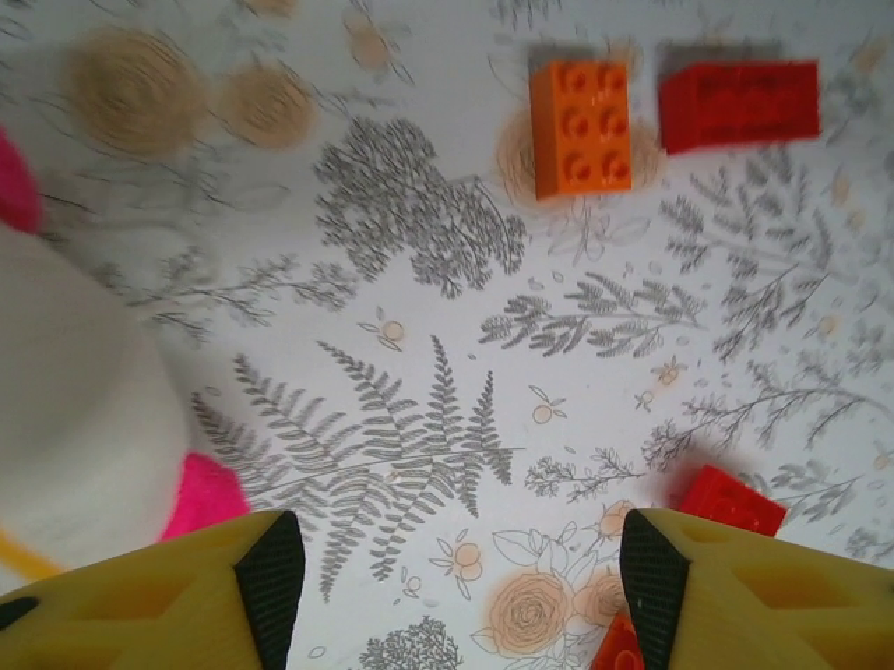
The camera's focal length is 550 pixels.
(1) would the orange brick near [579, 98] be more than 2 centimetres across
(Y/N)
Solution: Y
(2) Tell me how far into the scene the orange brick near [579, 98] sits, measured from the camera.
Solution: The depth is 20 centimetres.
